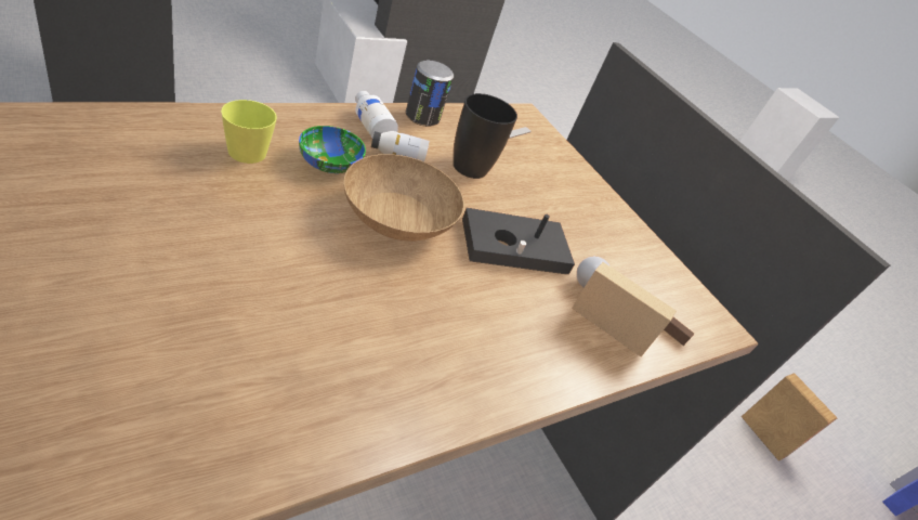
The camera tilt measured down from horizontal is 41 degrees.
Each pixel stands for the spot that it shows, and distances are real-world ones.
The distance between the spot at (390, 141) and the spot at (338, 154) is 9.4 centimetres.
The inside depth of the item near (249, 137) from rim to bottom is 6.5 centimetres.
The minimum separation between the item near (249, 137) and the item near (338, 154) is 4.2 centimetres.
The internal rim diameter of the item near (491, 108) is 9.4 centimetres.
